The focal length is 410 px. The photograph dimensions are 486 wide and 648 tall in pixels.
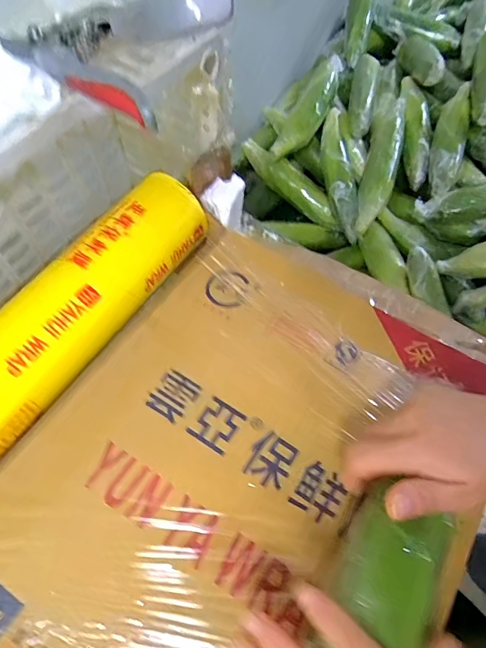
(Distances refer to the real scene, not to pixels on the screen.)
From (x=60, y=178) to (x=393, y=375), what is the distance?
0.379 metres

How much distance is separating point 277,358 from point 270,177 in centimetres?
53.4

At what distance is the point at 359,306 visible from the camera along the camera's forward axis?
0.395 metres

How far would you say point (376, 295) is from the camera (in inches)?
16.28

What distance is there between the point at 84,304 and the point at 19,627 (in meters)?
0.239

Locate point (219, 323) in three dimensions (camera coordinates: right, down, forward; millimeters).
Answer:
(-21, 2, 378)

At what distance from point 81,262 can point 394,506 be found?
1.044ft

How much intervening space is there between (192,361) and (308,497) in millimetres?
149

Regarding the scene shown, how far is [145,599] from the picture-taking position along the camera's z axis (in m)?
0.259

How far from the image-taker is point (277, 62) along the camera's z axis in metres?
1.139

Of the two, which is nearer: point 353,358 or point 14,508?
point 14,508

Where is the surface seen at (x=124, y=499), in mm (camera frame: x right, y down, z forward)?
(-88, 132, 293)

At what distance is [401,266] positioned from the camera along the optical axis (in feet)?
2.166

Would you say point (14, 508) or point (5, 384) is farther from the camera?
point (5, 384)

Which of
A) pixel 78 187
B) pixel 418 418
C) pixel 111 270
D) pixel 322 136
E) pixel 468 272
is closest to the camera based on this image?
pixel 418 418

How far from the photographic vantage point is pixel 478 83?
732 mm

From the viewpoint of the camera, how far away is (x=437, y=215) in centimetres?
67.4

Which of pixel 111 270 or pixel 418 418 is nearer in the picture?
pixel 418 418

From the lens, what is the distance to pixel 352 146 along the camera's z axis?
0.799 meters

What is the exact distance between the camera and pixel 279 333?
374 mm

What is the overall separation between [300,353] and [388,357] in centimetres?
8.1

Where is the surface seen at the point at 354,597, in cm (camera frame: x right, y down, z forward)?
(6.5, 15.9, 21.5)

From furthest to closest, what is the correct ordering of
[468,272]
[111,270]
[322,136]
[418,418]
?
[322,136] > [468,272] > [111,270] > [418,418]
